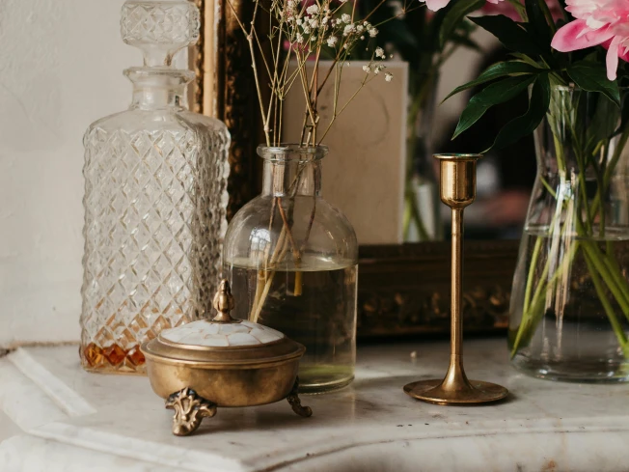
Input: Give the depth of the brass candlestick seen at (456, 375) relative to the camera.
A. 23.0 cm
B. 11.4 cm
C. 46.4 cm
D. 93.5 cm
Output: D
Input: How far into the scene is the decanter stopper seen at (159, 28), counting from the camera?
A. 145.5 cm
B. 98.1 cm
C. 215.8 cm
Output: B
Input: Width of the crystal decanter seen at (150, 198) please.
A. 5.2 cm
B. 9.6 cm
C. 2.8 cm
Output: B
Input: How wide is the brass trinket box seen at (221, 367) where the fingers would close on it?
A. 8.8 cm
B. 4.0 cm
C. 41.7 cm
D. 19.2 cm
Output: A
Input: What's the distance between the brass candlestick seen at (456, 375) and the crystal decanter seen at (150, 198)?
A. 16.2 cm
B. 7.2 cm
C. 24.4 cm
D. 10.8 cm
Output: C
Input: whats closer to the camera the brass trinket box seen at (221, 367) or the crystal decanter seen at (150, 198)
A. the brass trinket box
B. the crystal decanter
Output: A
